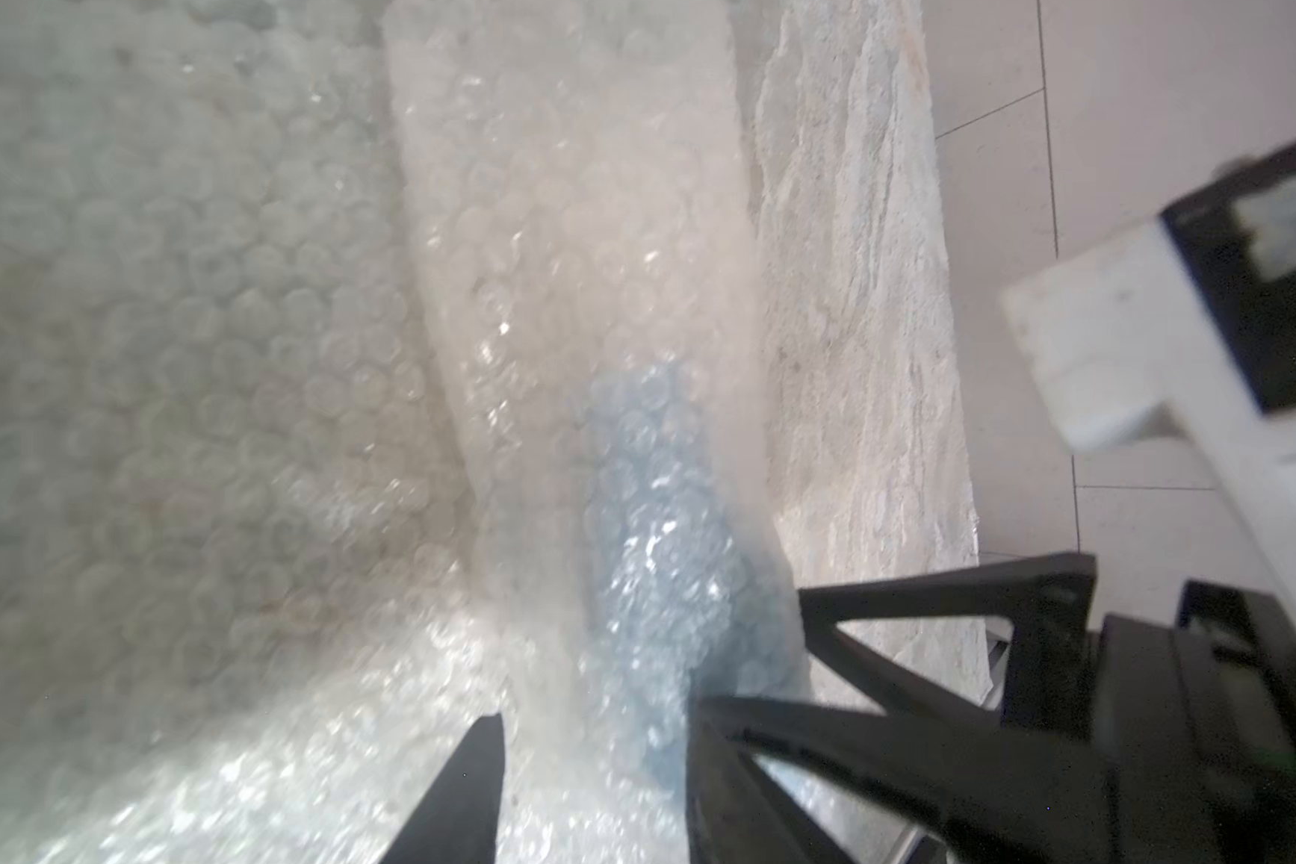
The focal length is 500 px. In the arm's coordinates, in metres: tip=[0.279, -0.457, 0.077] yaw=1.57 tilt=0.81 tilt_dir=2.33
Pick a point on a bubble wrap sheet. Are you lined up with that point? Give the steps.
Bubble wrap sheet: at (336, 457)
Going straight down, the gripper lands at: (480, 637)
Offset right in the image: about -0.037 m
Offset up in the image: about 0.047 m
Image right, in the arm's axes = (cos(yaw), sin(yaw)) = (cos(1.57), sin(1.57)) = (0.001, 1.000)
Image up, in the arm's axes = (-sin(yaw), cos(yaw)) = (-1.000, 0.001)
Move = offset right * image right + offset up * image up = -0.037 * (0.001, 1.000) + 0.047 * (-1.000, 0.001) = (-0.047, -0.037) m
New position = tip + move = (0.279, -0.457) + (-0.047, -0.037) = (0.232, -0.494) m
Distance to move = sqrt((-0.047)^2 + (-0.037)^2) = 0.060 m
Lined up (within 0.02 m)? 0.060 >= 0.02, so no
